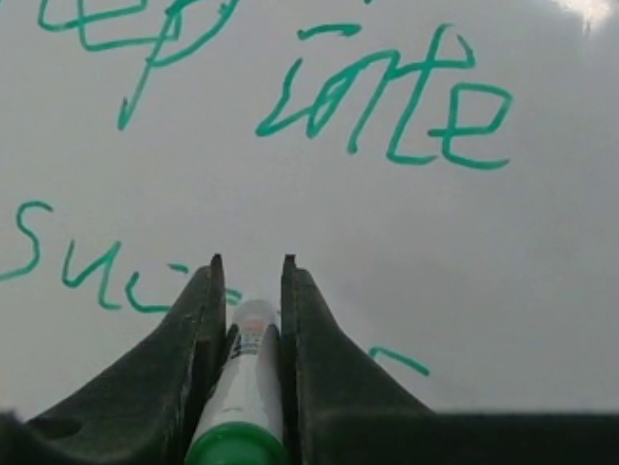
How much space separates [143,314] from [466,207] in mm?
130

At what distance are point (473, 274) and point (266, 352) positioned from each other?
149mm

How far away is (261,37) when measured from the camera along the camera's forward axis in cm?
25.5

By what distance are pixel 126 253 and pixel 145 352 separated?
190 millimetres

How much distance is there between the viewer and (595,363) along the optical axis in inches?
9.73

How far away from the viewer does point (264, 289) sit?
0.275m

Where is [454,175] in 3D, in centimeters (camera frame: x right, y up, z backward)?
(4.8, 1.9, -24.8)

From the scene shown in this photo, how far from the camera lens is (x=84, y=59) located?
0.274 m

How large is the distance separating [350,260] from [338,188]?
26 mm

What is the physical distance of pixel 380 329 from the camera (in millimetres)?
266

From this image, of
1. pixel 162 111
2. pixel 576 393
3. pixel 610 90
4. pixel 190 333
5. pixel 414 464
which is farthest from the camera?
pixel 162 111

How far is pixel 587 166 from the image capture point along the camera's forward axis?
23.6 centimetres

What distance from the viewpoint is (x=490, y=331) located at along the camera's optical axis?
0.255 meters

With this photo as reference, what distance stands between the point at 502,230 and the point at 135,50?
0.474 feet

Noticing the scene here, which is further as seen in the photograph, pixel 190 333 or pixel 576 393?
pixel 576 393

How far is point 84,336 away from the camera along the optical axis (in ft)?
0.985

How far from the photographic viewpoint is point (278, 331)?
13.4 centimetres

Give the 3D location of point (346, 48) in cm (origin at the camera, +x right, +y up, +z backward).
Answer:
(1.2, 6.2, -24.9)

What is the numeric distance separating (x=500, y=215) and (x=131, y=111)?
137 mm

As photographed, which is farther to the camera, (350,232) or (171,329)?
(350,232)

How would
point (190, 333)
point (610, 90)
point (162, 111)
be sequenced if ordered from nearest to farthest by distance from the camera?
point (190, 333) → point (610, 90) → point (162, 111)

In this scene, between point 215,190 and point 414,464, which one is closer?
point 414,464

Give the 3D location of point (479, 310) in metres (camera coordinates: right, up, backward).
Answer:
(0.057, -0.026, -0.255)
